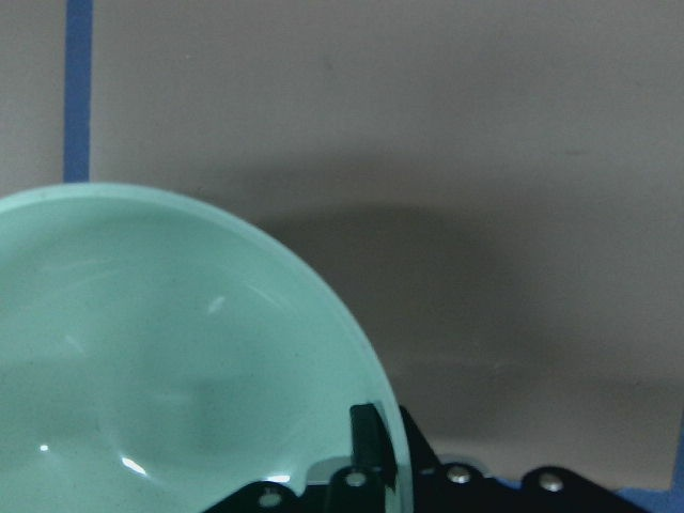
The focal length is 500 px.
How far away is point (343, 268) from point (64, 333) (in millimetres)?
98

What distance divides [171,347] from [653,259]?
172 mm

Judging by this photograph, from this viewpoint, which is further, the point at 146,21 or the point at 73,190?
the point at 146,21

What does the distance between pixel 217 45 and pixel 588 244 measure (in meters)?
0.147

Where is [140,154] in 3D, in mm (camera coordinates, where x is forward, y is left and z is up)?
(177, 73, 37)

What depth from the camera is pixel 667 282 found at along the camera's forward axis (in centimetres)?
17.5

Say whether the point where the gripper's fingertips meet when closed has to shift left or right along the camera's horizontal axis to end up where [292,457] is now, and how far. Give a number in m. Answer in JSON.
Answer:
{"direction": "left", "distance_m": 0.031}

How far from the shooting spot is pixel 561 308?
17.7cm

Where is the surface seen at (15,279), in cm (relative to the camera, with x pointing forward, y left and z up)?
(15.5, 10.3, -0.7)

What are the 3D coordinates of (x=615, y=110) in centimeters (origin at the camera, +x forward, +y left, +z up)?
(16.9, -9.2, 5.0)

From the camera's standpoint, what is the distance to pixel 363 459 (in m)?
0.124

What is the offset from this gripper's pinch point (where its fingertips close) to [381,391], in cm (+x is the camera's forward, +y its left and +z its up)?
(-0.9, 0.1, 1.7)

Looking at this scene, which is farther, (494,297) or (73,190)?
(494,297)

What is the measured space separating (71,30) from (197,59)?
0.149 ft

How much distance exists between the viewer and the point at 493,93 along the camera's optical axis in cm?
17.0

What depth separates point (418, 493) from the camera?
10.8 cm

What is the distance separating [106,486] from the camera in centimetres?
17.4

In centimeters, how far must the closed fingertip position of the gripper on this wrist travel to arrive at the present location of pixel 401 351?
3.3

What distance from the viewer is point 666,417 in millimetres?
181

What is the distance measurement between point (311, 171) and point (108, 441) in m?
0.121

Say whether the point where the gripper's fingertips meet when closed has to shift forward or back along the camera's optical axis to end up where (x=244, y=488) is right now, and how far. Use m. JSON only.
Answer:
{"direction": "back", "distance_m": 0.050}

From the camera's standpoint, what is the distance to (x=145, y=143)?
0.176 metres

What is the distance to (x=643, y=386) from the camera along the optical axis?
179mm

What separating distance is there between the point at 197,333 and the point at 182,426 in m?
0.035
